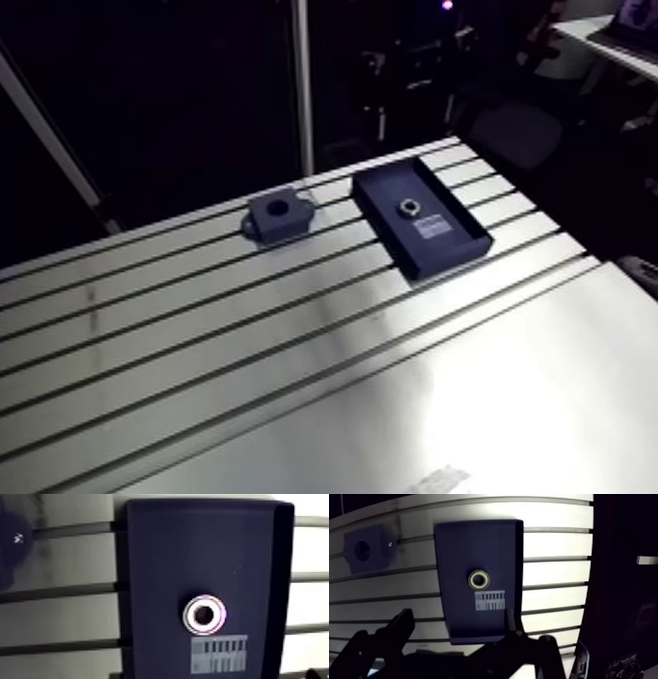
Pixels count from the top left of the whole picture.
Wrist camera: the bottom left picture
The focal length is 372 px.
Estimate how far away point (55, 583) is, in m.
0.295
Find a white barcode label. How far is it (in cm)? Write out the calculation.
Location: (226, 655)
Endpoints: (190, 654), (246, 654)
Span in the image = 246 − 190 = 56 px
Physical span ≈ 5.1 cm
Distance = focal length × physical span ÷ span in the image = 372 × 5.1 ÷ 56 = 33.9 cm
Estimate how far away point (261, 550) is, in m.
0.287
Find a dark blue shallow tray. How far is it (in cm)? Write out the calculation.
Location: (159, 548)
Endpoints: (120, 620), (286, 620)
Span in the image = 286 − 120 = 166 px
Physical span ≈ 13.9 cm
Distance = focal length × physical span ÷ span in the image = 372 × 13.9 ÷ 166 = 31.1 cm
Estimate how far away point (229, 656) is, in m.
0.324
